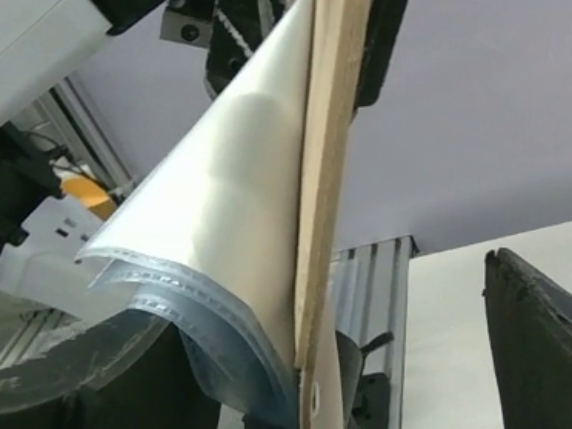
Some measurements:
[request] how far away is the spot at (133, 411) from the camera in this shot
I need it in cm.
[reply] Approximately 8.5 cm
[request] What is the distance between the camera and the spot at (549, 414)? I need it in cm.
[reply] Approximately 9.2 cm
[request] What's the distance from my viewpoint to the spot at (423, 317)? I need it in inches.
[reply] Approximately 26.3 in
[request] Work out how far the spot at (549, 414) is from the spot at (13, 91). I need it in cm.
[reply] Approximately 34.2 cm
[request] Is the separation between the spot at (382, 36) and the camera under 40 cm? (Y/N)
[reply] Y
